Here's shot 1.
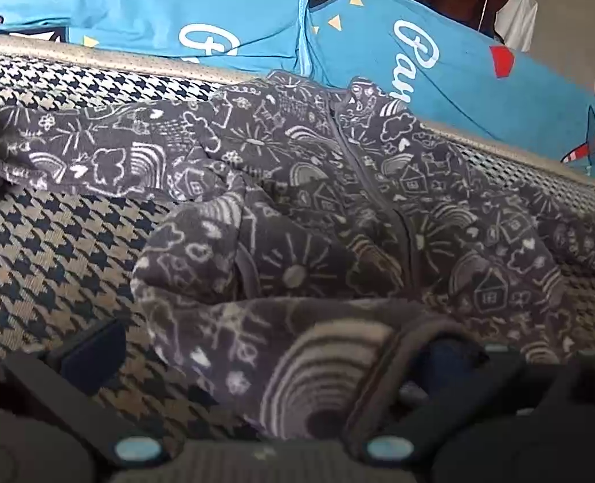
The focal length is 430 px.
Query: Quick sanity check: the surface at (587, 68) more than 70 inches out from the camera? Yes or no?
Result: Yes
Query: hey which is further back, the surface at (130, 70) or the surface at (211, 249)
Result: The surface at (130, 70)
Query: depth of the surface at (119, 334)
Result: 4.7 inches
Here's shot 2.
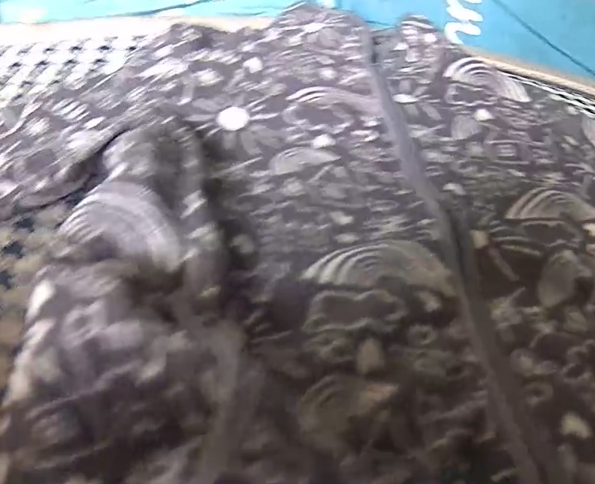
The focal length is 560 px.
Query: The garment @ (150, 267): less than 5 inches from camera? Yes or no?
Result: No
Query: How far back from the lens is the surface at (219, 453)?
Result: 6.2 inches
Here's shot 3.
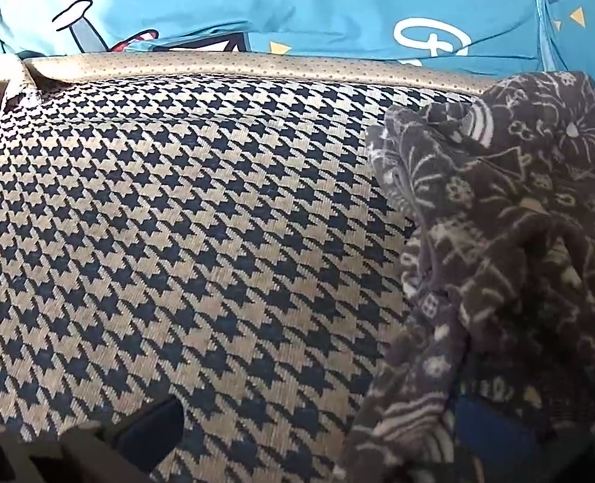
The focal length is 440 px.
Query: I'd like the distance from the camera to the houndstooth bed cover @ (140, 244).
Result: 10.2 inches
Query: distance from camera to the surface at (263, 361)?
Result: 8.0 inches
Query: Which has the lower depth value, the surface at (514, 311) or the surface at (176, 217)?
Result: The surface at (514, 311)
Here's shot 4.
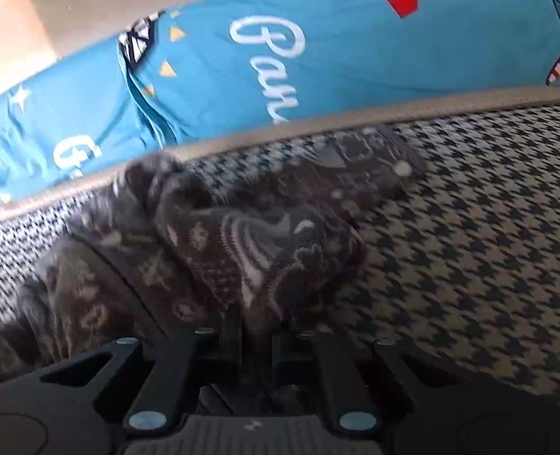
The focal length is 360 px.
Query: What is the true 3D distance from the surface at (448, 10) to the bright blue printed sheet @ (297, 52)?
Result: 8.0 inches
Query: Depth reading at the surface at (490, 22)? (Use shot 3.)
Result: 14.6 inches
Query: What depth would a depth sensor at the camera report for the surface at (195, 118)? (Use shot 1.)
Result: 13.3 inches
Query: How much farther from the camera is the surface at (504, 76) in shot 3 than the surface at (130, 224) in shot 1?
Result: 4.0 inches
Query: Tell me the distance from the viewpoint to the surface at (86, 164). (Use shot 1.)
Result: 11.4 inches
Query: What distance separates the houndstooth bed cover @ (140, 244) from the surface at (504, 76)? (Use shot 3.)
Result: 15.0 inches
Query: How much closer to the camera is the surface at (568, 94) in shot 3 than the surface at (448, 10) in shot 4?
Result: 2.8 inches
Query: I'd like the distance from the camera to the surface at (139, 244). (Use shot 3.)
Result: 10.2 inches
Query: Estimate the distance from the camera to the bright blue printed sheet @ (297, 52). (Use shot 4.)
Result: 14.8 inches
